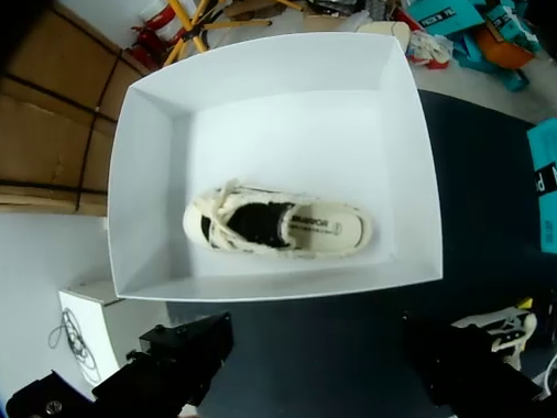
1. If the gripper fingers can only open to 3cm, is the shoe narrow enough to fit between them?
No.
2. Getting the shoe to the insole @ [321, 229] means moving it which way on screen, right or left?
right
3. On screen, must the white shoebox move down or up to reach the shoe?
down
